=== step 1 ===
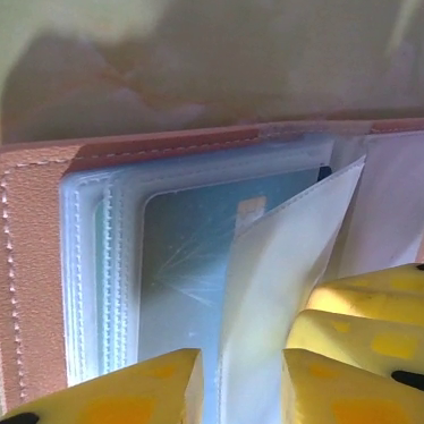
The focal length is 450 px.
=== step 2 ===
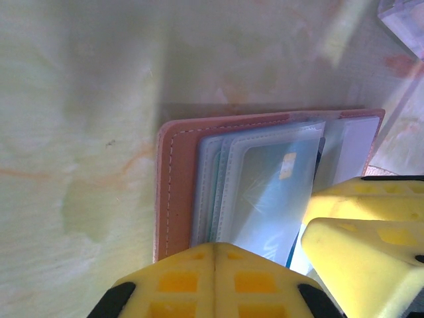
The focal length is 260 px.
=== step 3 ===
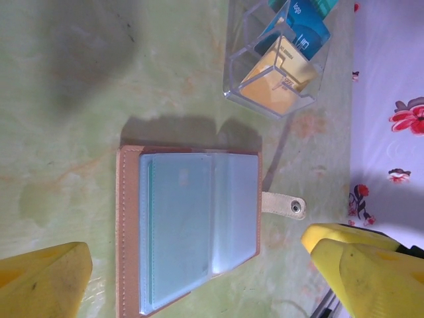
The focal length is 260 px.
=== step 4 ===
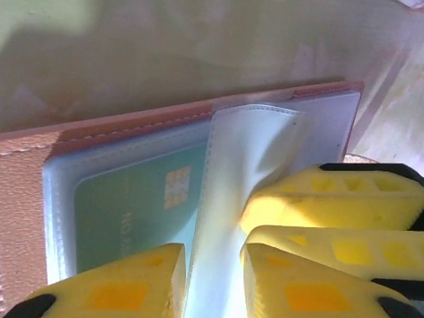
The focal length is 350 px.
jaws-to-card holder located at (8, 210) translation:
4.2 cm to the left, 2.3 cm up and 1.5 cm back
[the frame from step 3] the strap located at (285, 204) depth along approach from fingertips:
13.7 cm
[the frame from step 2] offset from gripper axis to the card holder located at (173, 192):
1.3 cm to the left and 2.6 cm up
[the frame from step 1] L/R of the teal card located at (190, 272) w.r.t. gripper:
left
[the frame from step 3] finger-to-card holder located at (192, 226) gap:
8.7 cm
